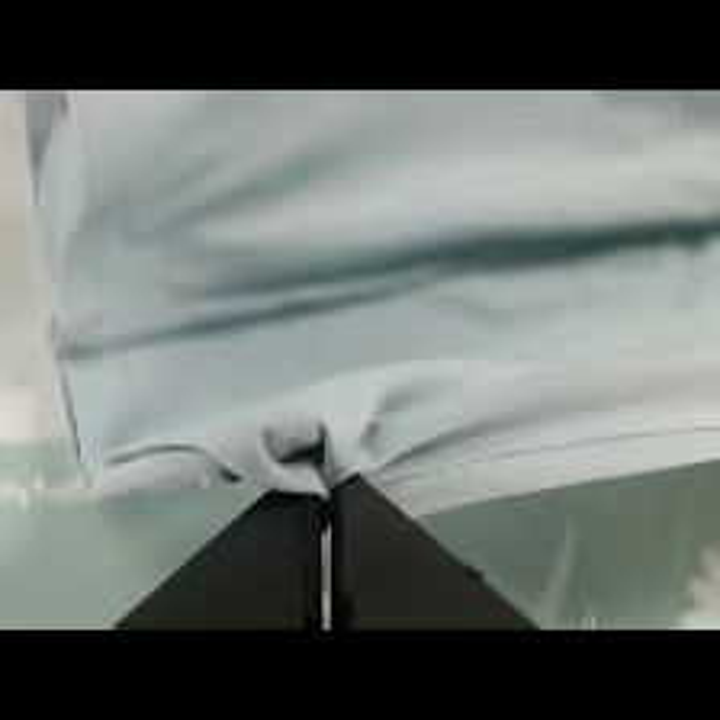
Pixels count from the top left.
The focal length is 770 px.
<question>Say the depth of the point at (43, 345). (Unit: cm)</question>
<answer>28.9 cm</answer>
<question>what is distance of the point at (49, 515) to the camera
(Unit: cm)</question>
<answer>29.2 cm</answer>
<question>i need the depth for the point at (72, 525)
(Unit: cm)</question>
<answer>29.6 cm</answer>
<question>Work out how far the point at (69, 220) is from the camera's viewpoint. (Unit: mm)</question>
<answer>286 mm</answer>
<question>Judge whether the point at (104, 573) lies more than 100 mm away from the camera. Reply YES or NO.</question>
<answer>YES</answer>
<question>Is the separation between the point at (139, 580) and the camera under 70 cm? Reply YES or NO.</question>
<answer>YES</answer>
